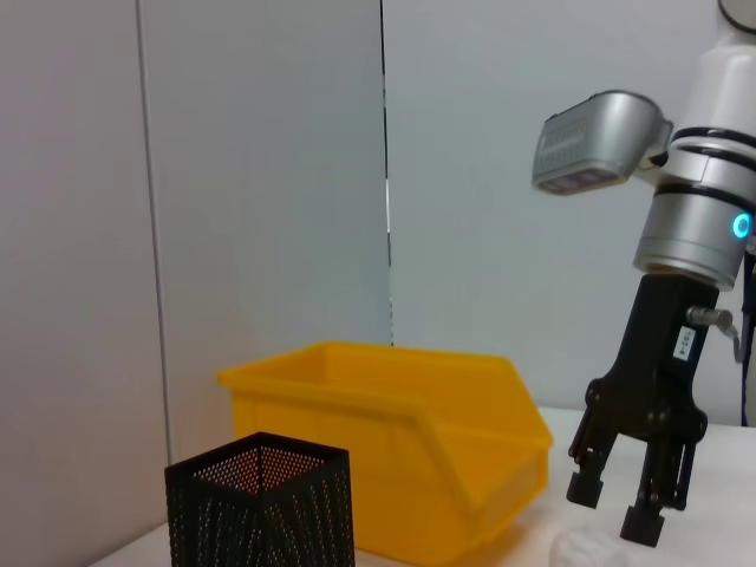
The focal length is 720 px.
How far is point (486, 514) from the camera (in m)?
0.46
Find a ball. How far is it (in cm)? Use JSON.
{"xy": [586, 551], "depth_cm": 42.6}
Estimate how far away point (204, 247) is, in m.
0.61
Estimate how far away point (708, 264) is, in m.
0.45
